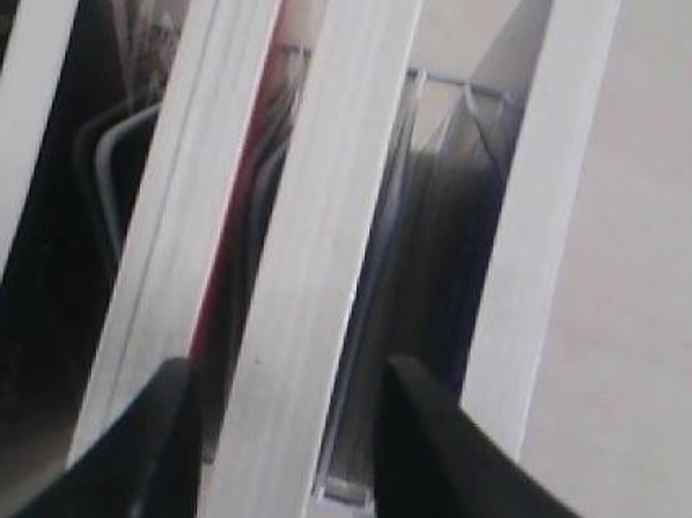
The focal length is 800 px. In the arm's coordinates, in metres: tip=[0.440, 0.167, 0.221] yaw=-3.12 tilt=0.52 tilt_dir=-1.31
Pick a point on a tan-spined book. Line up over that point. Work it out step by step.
Tan-spined book: at (324, 254)
Going straight down, the gripper lands at: (306, 402)
Offset right in the picture ≈ 0.003 m
Offset up in the picture ≈ 0.025 m
Picture right, in the arm's axes = (cos(yaw), sin(yaw)) = (cos(-3.12), sin(-3.12)) = (-1.000, -0.022)
Picture up, in the arm's axes = (-sin(yaw), cos(yaw)) = (0.022, -1.000)
Move = offset right × picture right + offset up × picture up = 0.003 × (-1.000, -0.022) + 0.025 × (0.022, -1.000) = (-0.002, -0.025) m
Goal = tip + move = (0.440, 0.167) + (-0.002, -0.025) = (0.438, 0.142) m
Length of the move = √((-0.002)² + (-0.025)²) = 0.025 m
Lined up before moving (within 0.02 m)? 0.025 ≥ 0.02, so no
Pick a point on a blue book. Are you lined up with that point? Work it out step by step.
Blue book: at (551, 170)
Going straight down, the gripper lands at: (306, 402)
Offset right in the picture ≈ 0.043 m
Offset up in the picture ≈ 0.041 m
Picture right, in the arm's axes = (cos(yaw), sin(yaw)) = (cos(-3.12), sin(-3.12)) = (-1.000, -0.022)
Picture up, in the arm's axes = (-sin(yaw), cos(yaw)) = (0.022, -1.000)
Move = offset right × picture right + offset up × picture up = 0.043 × (-1.000, -0.022) + 0.041 × (0.022, -1.000) = (-0.042, -0.042) m
Goal = tip + move = (0.440, 0.167) + (-0.042, -0.042) = (0.398, 0.125) m
Length of the move = √((-0.042)² + (-0.042)²) = 0.059 m
Lined up (within 0.02 m)? 0.059 ≥ 0.02, so no
